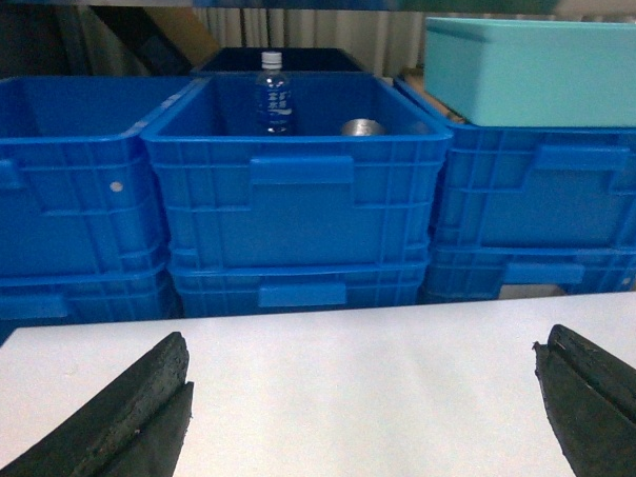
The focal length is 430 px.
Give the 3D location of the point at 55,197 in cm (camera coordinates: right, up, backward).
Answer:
(-26.3, 4.1, -43.5)

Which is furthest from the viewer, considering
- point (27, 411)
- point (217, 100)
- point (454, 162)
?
point (217, 100)

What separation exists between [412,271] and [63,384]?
1.291ft

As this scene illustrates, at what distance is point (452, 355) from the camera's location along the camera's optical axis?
45.3cm

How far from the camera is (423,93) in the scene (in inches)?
25.89

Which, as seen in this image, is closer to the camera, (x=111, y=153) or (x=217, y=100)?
(x=111, y=153)

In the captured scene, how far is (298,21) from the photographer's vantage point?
5.908ft

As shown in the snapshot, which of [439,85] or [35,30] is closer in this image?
[439,85]

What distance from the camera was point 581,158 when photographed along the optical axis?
0.485 metres

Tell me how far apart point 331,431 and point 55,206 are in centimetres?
35.1

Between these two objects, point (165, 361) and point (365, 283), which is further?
point (365, 283)

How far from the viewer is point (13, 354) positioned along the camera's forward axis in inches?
17.95

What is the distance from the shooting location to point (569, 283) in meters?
0.573

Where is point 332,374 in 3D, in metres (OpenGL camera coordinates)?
(0.014, -0.139, -0.431)

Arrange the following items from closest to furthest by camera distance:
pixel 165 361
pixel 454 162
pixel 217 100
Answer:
1. pixel 165 361
2. pixel 454 162
3. pixel 217 100

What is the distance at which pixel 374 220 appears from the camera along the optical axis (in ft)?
1.582

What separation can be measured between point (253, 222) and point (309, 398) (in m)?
0.194

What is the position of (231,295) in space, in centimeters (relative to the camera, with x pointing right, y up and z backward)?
(-10.5, -6.9, -51.7)

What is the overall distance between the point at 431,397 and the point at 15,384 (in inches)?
15.98

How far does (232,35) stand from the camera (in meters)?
1.778

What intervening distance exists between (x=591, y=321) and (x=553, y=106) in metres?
0.259

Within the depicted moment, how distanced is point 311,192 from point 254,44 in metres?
1.572

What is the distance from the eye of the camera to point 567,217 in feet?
1.760
